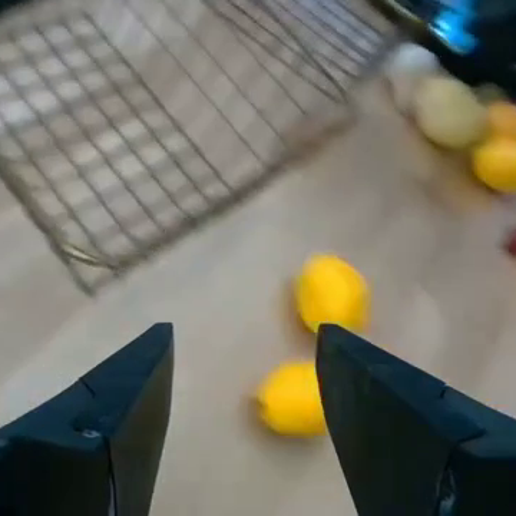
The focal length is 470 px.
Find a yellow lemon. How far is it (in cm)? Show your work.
Pixel: (333, 291)
Opposite edges: (295, 293), (367, 293)
Size in pixels = 367 − 295 = 72 px
Actual size ≈ 5.5 cm
Depth = focal length × actual size / size in pixels = 470 × 5.5 / 72 = 35.9 cm
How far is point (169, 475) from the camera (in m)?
0.305
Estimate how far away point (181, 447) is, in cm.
31.4
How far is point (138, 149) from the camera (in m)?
0.393
